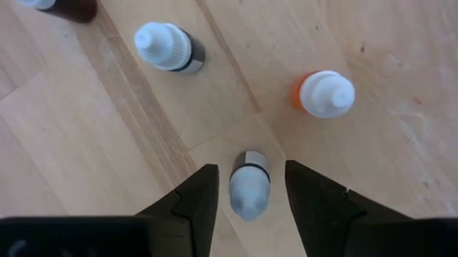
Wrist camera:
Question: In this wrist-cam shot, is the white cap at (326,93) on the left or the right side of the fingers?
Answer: Easy: right.

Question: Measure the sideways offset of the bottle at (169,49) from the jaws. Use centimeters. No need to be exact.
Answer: About 3 centimeters to the left.

